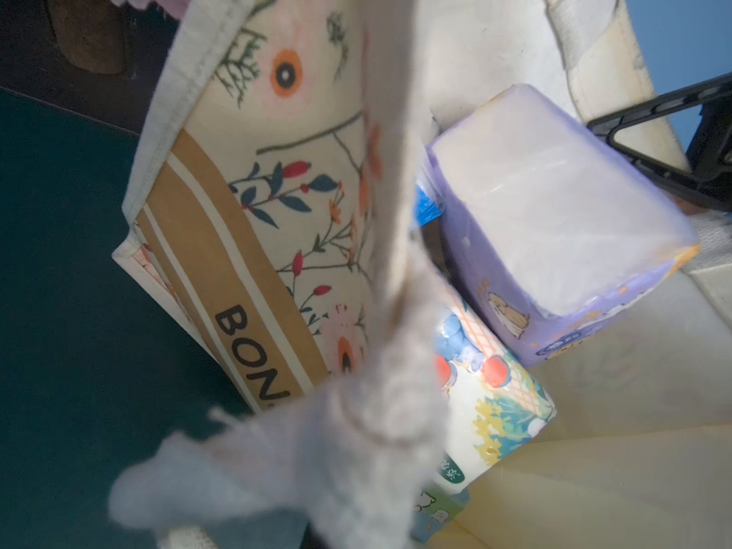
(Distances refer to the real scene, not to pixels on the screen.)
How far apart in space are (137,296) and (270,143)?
0.201 m

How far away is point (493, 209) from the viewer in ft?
0.444

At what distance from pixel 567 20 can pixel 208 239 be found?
0.661 feet

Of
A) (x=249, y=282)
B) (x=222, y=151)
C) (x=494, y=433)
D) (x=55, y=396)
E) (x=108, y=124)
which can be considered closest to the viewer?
(x=222, y=151)

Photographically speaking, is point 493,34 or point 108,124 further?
point 108,124

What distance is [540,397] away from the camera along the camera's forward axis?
16.7 cm

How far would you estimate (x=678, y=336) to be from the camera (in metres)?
0.192

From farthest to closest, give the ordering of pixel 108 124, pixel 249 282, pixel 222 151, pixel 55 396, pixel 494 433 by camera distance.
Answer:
pixel 108 124
pixel 55 396
pixel 494 433
pixel 249 282
pixel 222 151

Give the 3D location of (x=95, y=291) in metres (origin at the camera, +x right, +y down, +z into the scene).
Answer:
(-0.202, 0.012, 0.213)

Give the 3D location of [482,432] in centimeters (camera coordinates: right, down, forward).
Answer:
(5.9, 7.6, 16.0)

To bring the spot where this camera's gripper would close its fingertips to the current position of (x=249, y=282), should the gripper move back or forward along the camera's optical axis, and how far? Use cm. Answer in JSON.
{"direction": "forward", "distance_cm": 4.3}

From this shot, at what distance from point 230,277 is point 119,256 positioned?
0.507 ft

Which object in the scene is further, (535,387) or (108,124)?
(108,124)

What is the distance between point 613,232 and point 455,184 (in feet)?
0.199

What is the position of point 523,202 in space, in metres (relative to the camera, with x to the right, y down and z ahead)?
(0.064, -0.028, 0.133)

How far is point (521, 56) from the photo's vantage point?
0.164 metres

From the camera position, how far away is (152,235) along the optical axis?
148mm

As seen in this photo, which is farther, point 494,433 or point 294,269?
point 494,433

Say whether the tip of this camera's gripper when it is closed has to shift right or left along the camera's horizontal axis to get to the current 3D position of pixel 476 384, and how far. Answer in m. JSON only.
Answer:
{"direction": "right", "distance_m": 0.061}

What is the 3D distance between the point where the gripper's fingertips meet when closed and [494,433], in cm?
10.1

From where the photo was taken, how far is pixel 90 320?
0.206m

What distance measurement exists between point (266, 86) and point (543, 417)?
18.9cm

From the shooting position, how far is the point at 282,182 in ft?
0.353

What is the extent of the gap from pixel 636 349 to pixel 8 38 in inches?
20.13

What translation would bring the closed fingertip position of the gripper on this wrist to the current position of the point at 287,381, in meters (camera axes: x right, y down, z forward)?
(-0.033, -0.001, 0.060)

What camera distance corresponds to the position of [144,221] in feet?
0.476

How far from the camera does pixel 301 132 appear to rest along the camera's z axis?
0.095m
